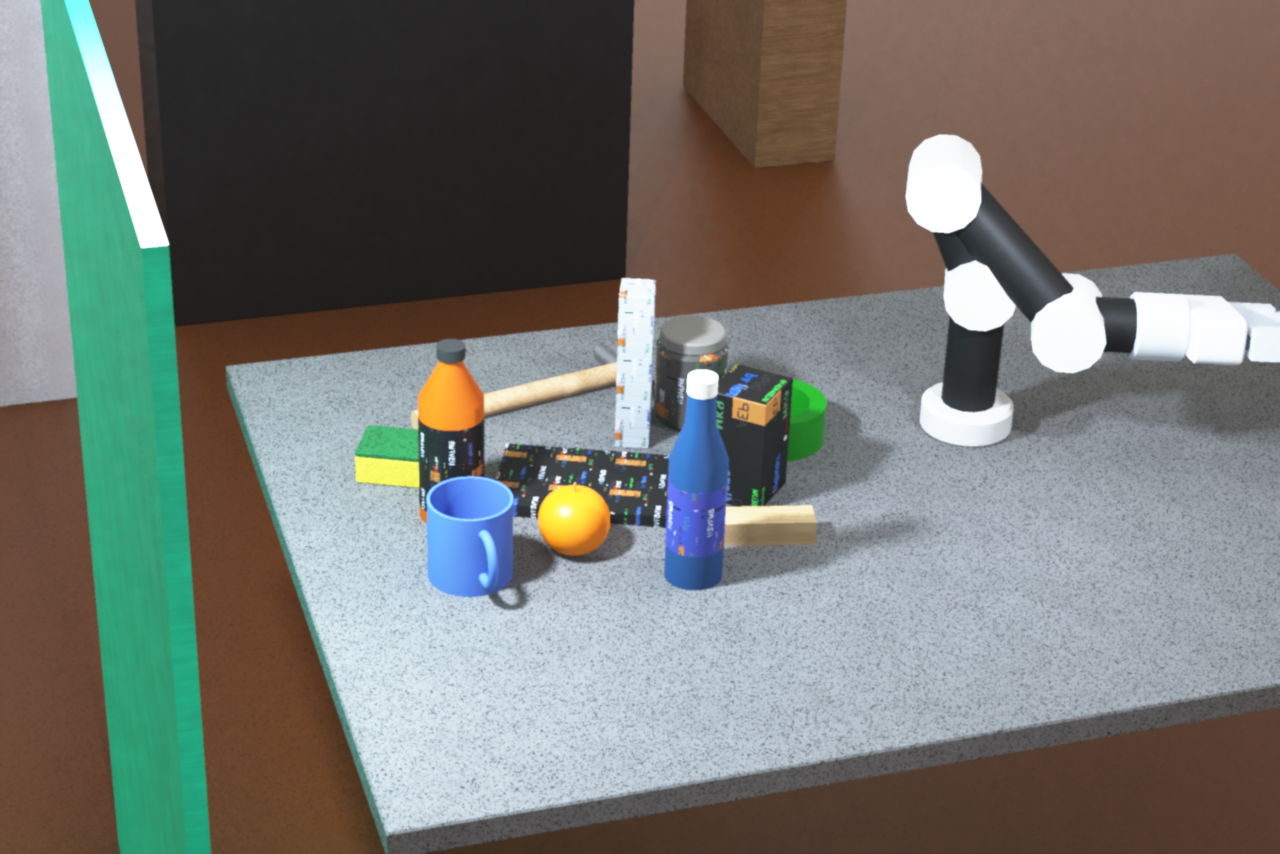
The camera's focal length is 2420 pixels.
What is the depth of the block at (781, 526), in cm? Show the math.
True span ≈ 9.5 cm
Edges: (725, 526), (815, 526)
Span in pixels = 815 − 725 = 90 px
Distance = focal length × true span ÷ span in pixels = 2420 × 9.5 ÷ 90 = 255.4 cm
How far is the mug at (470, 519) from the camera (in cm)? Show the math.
True span ≈ 12.5 cm
Edges: (470, 477), (470, 596)
Span in pixels = 596 − 477 = 119 px
Distance = focal length × true span ÷ span in pixels = 2420 × 12.5 ÷ 119 = 254.2 cm
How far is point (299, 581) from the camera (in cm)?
246.9
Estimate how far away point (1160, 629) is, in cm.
243.8
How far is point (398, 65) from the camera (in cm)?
433.5
